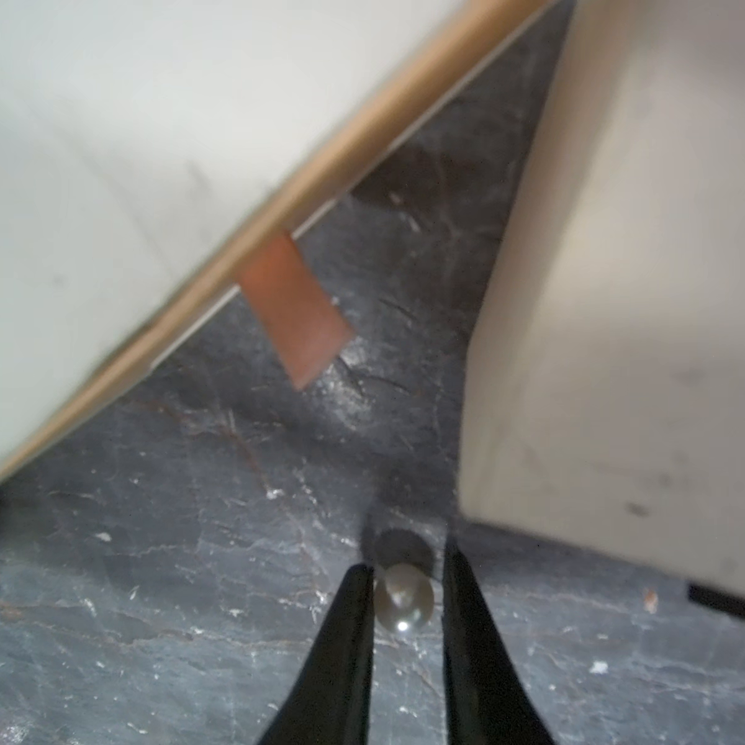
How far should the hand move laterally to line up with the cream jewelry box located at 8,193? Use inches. Best guess: 1.4 in to the left.
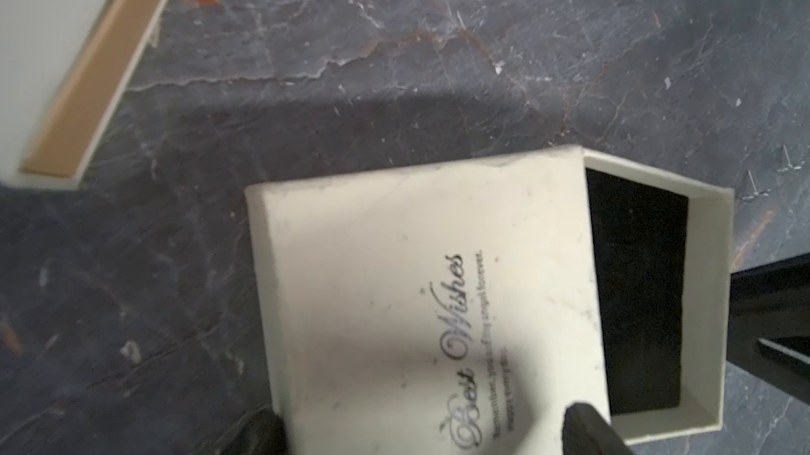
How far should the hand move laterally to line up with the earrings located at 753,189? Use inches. Best guess: 6.4 in to the right.
